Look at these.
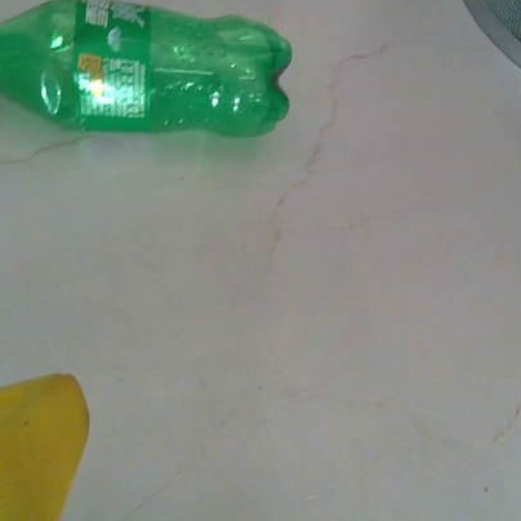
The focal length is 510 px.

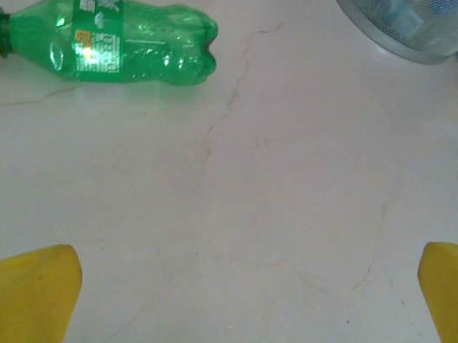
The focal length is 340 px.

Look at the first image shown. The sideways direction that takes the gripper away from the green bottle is right.
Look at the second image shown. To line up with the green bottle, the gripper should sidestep left.
